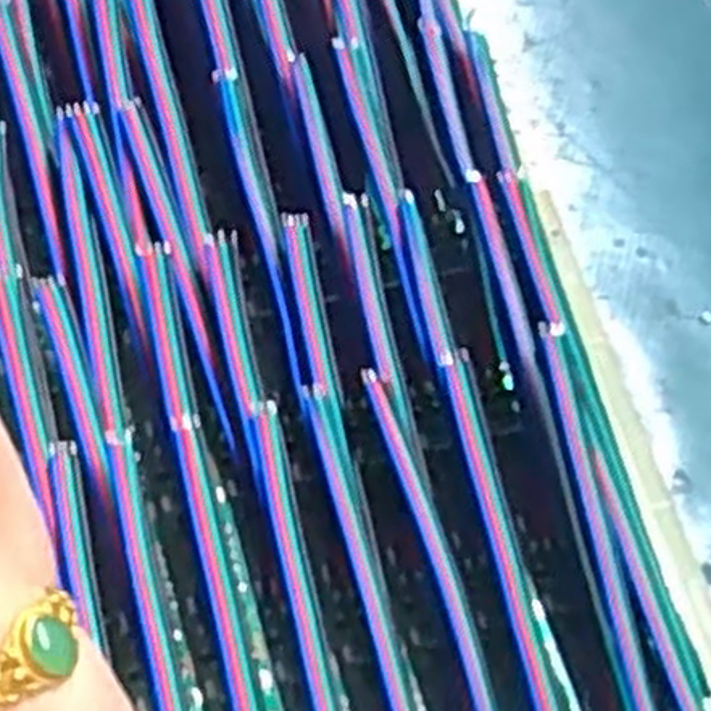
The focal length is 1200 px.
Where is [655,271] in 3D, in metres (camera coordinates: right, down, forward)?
(0.063, -0.018, 0.263)

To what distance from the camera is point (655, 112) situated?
276mm

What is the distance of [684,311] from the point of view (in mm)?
262

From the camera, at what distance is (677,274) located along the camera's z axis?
264 mm

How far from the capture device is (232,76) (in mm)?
225

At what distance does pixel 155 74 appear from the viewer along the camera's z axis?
0.229 meters

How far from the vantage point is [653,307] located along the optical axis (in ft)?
0.856

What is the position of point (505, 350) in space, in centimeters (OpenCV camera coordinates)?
(2.7, -0.1, 22.5)

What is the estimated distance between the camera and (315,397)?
208mm

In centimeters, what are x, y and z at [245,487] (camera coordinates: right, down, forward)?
(-1.9, 2.3, 20.8)

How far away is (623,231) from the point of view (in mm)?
265

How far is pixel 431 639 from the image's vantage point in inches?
8.16
